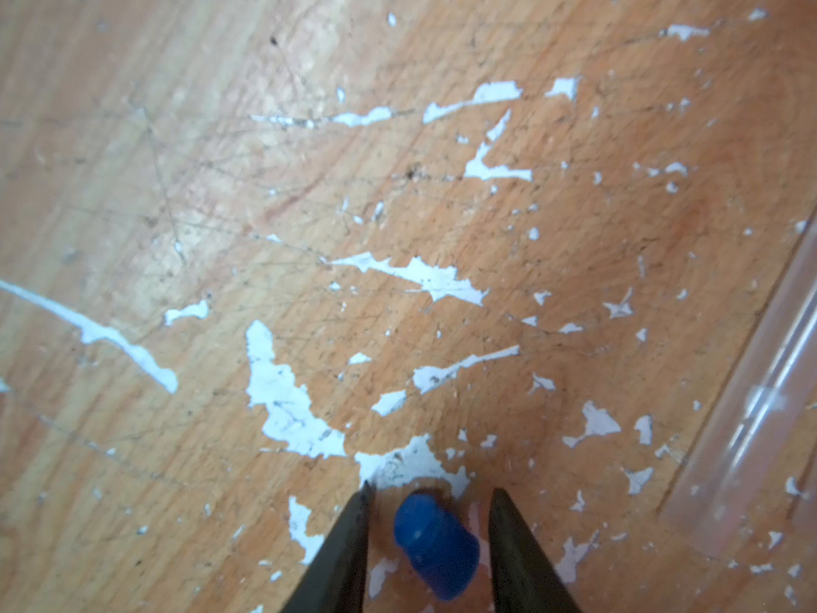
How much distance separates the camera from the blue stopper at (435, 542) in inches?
Approximately 3.4 inches.
